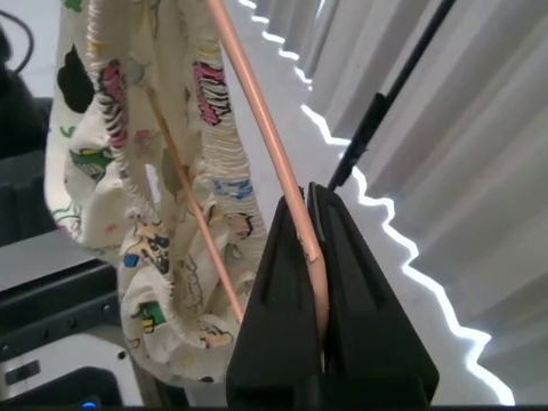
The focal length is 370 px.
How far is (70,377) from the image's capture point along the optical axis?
1.083ft

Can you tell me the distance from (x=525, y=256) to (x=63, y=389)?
1.263m

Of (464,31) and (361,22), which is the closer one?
(464,31)

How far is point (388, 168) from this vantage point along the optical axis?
1.526m

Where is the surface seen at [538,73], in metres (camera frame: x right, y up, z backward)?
(0.716, 0.357, -0.971)

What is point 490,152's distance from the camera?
1.157 metres

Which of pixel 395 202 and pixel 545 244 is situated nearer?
pixel 545 244

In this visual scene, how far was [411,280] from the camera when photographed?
4.353 ft

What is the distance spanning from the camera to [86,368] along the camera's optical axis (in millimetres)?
335

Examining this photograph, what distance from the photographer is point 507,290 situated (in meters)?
1.204

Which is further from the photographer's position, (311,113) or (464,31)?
(311,113)

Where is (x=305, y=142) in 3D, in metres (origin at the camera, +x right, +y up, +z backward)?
(0.140, 0.282, -1.632)

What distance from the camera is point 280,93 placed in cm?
181.2

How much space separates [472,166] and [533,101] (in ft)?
0.909

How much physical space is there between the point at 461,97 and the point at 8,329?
131.1cm

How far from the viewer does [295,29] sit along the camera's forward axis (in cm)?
191.6

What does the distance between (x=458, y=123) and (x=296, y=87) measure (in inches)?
34.27

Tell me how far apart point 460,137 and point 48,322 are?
127.4cm

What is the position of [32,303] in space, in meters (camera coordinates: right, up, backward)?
(-0.242, -0.098, -0.362)

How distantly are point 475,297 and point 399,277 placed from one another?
0.278 meters

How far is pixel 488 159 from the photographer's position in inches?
46.06
